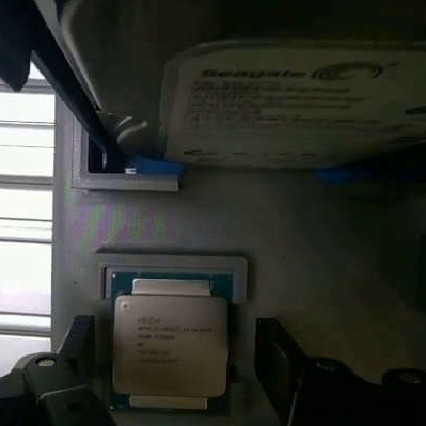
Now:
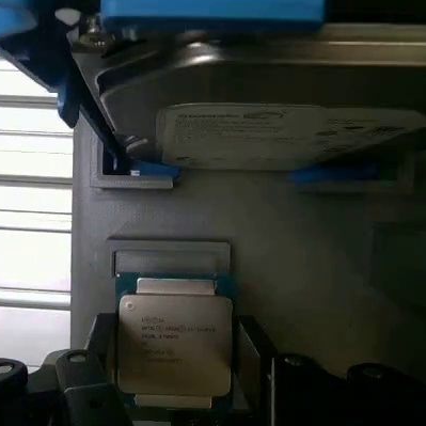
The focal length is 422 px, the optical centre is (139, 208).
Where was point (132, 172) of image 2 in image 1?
[127, 170]
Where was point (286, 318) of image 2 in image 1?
[314, 348]
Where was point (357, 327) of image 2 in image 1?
[399, 358]
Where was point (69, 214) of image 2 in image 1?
[50, 221]
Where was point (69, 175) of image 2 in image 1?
[50, 174]
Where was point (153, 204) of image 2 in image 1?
[152, 209]
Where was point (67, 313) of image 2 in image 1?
[48, 340]
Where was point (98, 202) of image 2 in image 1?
[85, 206]
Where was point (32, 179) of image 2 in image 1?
[7, 179]
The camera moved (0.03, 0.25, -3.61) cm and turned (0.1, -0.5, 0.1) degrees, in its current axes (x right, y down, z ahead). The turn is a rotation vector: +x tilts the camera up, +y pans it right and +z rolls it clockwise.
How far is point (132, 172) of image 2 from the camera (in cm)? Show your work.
In image 1: (127, 170)
Lens distortion: small
Without the rotation = (127, 170) rotated by (-0.1, 0.5, -0.1) degrees = (131, 171)
Parallax in x = 131 - 132 = -1 px, too small to triangulate
Depth by eye ≈ 19.4 cm
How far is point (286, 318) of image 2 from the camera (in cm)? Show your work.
In image 1: (314, 348)
Lens distortion: small
Without the rotation = (314, 348) rotated by (-0.1, 0.5, -0.1) degrees = (319, 349)
Parallax in x = 319 - 286 = 33 px
Pixels from centre = 319 - 139 = 180 px
Depth = (focal length * move right - pixels from centre * move ahead) / parallax = (422 * 0.03 - 180 * (-3.61)) / 33 = (12.66 - (-649.8)) / 33 = 662.46 / 33 = 20.1 cm
